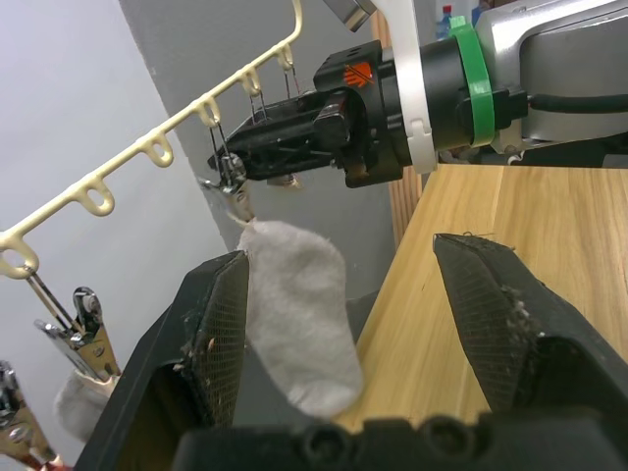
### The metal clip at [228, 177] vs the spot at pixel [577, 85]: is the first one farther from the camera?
yep

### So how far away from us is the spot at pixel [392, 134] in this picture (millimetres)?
168 mm

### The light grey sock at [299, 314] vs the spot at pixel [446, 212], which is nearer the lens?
the light grey sock at [299, 314]

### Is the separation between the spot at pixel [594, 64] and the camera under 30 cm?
yep

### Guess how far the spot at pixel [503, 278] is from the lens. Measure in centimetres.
7.2 cm

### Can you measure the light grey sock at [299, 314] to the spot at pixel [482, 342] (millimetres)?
177 mm

